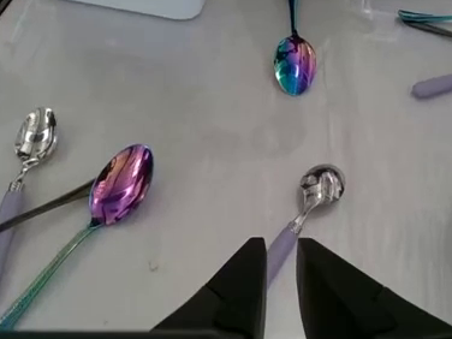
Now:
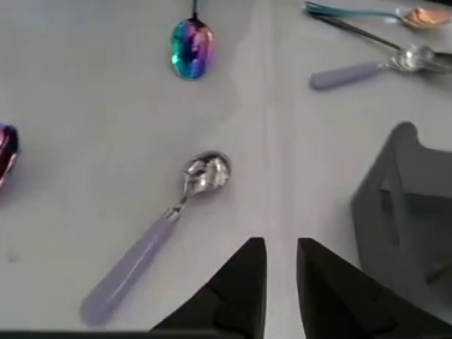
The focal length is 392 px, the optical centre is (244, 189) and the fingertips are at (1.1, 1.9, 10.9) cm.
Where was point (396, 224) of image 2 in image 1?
out of view
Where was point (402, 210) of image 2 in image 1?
out of view
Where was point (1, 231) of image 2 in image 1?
[144, 244]
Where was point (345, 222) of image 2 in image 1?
out of view
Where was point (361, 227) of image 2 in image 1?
out of view
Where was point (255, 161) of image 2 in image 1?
[366, 174]
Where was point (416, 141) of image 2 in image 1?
out of view
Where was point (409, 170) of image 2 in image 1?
out of view
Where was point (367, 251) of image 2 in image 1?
out of view
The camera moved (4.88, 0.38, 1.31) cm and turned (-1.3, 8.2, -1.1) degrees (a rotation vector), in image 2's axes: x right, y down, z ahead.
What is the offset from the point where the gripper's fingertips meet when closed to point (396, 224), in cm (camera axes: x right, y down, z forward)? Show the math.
Match in image 1: out of view, so can't triangulate
Depth by eye ≈ 26.9 cm
Right of the camera = (x - centre x) × depth / focal length = (396 - 244) × 26.9 / 392 = 10.4 cm
Down from the camera = (y - centre y) × depth / focal length = (224 - 189) × 26.9 / 392 = 2.4 cm
From the fingertips = (right, down, depth) - fingertips = (10.4, 2.4, 26.9) - (1.1, 1.9, 10.9) = (9.3, 0.5, 16.0) cm
If I closed now, would that point be between the fingertips? no
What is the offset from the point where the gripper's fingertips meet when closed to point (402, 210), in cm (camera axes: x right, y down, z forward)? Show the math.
Match in image 1: out of view, so can't triangulate
Depth by eye ≈ 25.4 cm
Right of the camera = (x - centre x) × depth / focal length = (402 - 244) × 25.4 / 392 = 10.2 cm
Down from the camera = (y - centre y) × depth / focal length = (210 - 189) × 25.4 / 392 = 1.4 cm
From the fingertips = (right, down, depth) - fingertips = (10.2, 1.4, 25.4) - (1.1, 1.9, 10.9) = (9.1, -0.5, 14.5) cm
If I closed now, would that point be between the fingertips? no
